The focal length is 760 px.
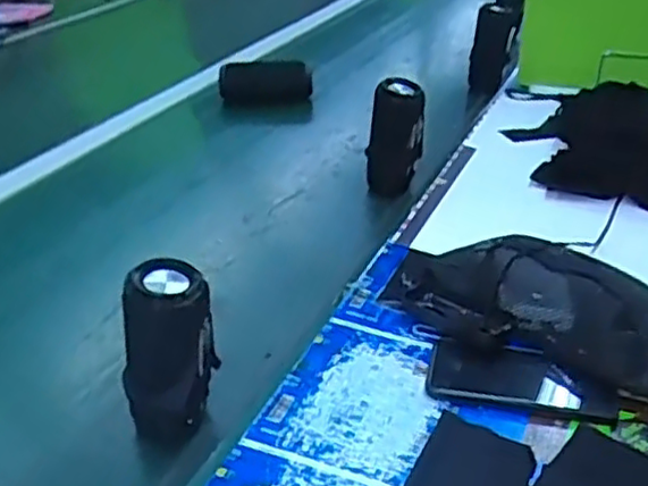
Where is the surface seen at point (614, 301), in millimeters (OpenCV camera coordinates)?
(257, 52, 659)

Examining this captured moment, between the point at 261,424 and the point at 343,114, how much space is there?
2.222 ft

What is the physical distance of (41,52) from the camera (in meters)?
1.700

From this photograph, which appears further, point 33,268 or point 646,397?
point 33,268

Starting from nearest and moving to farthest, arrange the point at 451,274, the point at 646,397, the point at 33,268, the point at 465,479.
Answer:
the point at 465,479
the point at 646,397
the point at 451,274
the point at 33,268

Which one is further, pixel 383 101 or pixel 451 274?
pixel 383 101

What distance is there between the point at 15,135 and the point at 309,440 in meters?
1.148

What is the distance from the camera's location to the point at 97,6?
1.651m

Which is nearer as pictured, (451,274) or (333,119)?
(451,274)

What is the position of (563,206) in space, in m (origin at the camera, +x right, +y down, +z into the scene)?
(0.311, -0.048, 0.968)

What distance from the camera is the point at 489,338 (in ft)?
2.240

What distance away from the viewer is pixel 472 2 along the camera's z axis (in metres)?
1.683

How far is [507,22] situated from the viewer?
3.917 ft

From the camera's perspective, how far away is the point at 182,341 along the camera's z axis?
579 mm

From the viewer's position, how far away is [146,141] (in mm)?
1043

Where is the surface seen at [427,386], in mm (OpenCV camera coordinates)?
(89, 124, 652)

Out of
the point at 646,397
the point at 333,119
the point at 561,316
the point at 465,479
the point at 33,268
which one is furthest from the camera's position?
the point at 333,119

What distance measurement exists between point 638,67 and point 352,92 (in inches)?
17.40

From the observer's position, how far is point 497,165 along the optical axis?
1.026 metres

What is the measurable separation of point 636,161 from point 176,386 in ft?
2.009

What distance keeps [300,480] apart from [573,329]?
0.285 meters

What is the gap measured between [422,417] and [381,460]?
5.7 centimetres

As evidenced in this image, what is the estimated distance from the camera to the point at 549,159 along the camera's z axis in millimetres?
993
